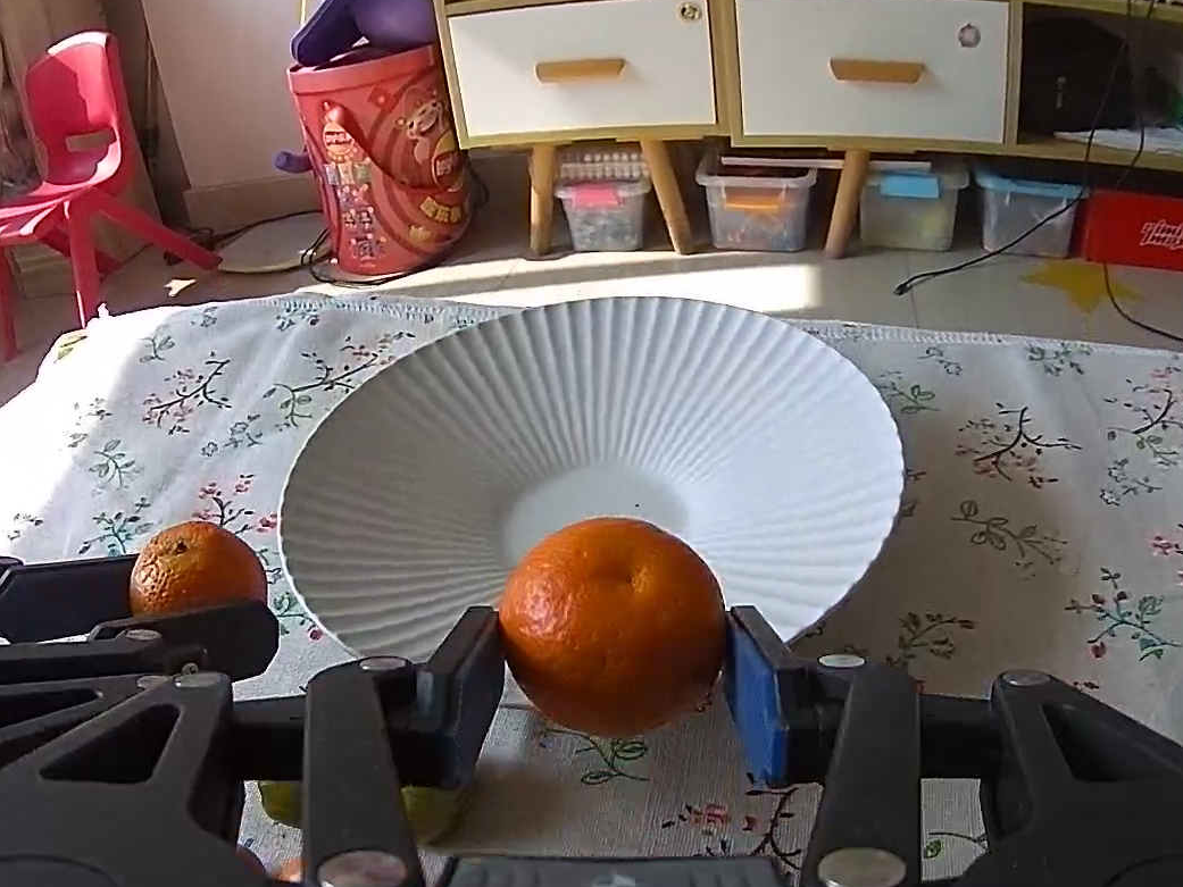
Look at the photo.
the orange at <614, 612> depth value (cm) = 12.8
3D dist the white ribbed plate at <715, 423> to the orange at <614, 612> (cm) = 19.8
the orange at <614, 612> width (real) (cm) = 3.5
